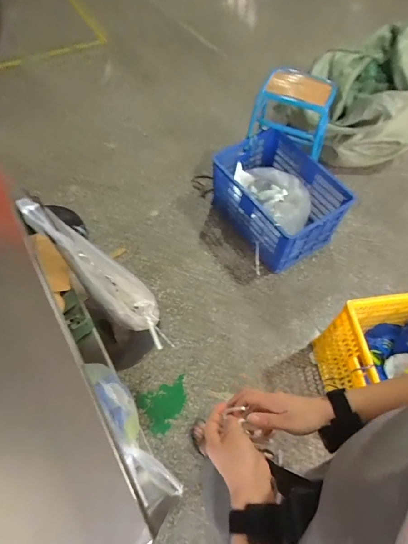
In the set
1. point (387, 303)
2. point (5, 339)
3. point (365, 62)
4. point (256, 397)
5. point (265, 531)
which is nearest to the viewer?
point (265, 531)

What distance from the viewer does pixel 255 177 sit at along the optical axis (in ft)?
5.359

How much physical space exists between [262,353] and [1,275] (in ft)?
3.857

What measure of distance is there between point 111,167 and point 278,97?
40.37 inches

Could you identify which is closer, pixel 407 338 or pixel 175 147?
pixel 407 338

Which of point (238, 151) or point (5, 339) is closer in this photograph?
point (5, 339)

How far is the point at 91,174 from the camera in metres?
1.947

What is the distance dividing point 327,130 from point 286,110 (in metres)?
0.351

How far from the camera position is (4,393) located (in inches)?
60.95

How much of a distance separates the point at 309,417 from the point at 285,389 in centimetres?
96.1

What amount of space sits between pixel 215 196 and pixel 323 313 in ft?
2.713

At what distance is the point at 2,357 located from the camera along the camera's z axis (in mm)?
1481

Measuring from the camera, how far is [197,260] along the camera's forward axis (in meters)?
1.607

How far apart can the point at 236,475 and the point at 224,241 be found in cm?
138.4

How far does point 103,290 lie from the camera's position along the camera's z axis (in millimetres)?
952

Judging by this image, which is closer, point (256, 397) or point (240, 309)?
point (256, 397)

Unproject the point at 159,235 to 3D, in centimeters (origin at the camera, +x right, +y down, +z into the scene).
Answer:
(-23.5, -18.9, 168.4)

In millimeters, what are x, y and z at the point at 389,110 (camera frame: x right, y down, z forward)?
(884, -765, 1525)

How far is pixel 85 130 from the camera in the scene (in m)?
2.028

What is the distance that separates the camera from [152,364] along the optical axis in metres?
1.322

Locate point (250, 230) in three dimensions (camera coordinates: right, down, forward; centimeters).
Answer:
(23.0, -20.0, 156.1)

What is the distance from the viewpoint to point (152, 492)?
781 mm

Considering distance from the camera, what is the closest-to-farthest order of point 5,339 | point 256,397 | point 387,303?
1. point 256,397
2. point 387,303
3. point 5,339
